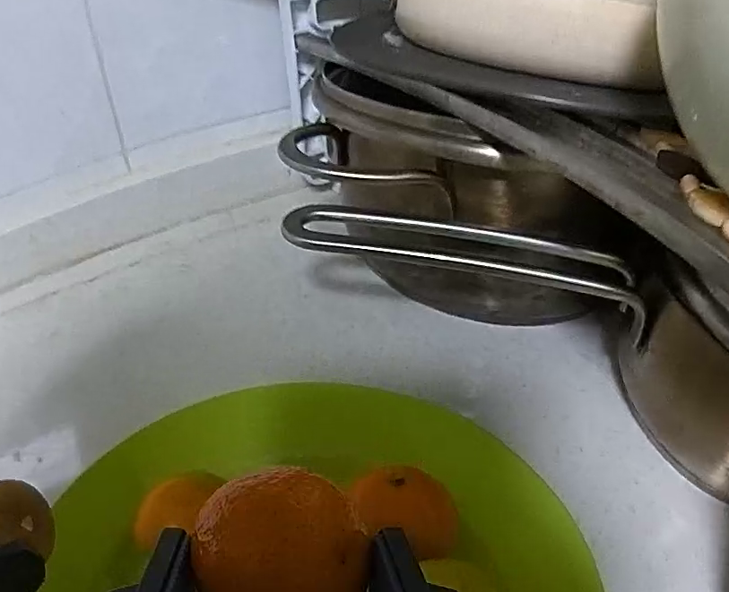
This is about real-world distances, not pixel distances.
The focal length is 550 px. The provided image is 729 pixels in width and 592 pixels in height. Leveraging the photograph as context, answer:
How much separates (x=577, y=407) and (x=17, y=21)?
383 millimetres

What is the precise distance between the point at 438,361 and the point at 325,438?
3.17 inches

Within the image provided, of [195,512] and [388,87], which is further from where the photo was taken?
[388,87]

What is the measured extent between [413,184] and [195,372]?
0.467 ft

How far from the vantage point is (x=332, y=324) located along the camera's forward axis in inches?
11.82

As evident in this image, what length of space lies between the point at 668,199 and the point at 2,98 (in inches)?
14.02

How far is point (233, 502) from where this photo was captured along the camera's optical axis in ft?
0.341

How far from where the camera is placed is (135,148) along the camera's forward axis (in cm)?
35.1

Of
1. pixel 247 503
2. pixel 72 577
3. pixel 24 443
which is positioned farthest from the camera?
pixel 24 443

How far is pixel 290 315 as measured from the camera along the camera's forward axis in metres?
0.305

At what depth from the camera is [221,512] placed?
0.103 metres

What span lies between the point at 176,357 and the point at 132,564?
12.2 cm

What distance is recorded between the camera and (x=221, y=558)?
96mm

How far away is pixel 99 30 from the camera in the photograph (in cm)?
29.4

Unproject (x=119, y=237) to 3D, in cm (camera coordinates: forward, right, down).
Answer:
(36.3, -17.0, -4.6)

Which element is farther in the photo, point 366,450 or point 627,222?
point 627,222

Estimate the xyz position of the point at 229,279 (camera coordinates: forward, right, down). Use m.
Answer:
(0.332, -0.082, -0.011)

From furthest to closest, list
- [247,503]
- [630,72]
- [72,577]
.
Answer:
1. [630,72]
2. [72,577]
3. [247,503]

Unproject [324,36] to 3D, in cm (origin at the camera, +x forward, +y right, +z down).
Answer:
(31.3, -1.9, -16.0)

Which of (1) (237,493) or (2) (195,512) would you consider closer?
(1) (237,493)

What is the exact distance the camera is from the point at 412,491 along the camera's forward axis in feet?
0.570

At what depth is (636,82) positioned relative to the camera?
0.683 ft

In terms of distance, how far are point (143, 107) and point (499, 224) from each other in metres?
0.244
